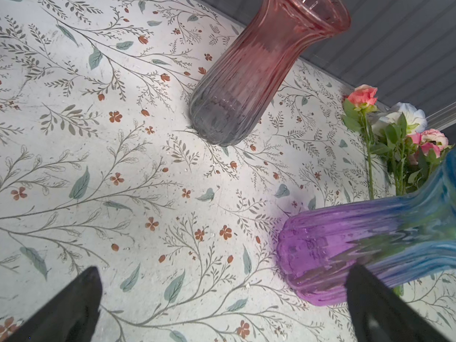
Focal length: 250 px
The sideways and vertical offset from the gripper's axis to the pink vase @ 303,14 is 0.07 metres right and 0.08 metres up.
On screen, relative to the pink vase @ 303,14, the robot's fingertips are lower.
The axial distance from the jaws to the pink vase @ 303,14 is 0.17 metres.
